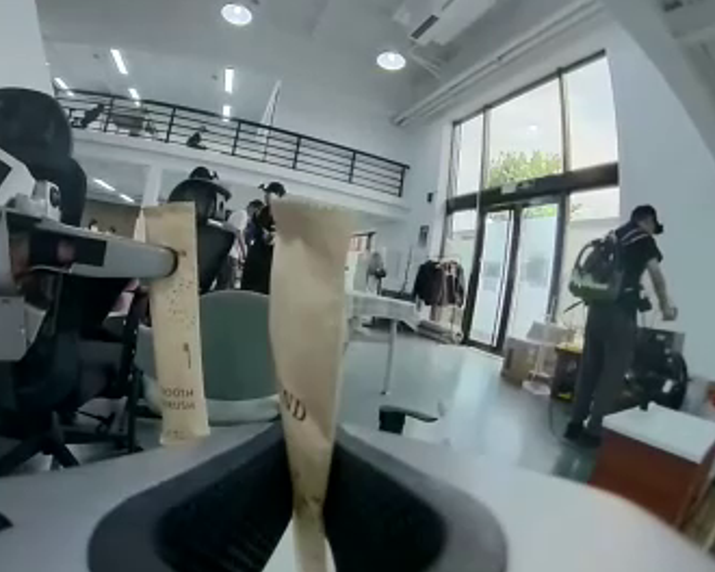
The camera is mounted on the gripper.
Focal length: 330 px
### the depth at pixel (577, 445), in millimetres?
It's about 1948 millimetres away.

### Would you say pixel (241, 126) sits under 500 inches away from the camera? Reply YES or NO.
YES

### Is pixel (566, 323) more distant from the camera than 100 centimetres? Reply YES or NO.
YES

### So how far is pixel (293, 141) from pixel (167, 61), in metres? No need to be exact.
They're about 3.12 metres apart.

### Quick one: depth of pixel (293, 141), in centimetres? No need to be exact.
602 centimetres.

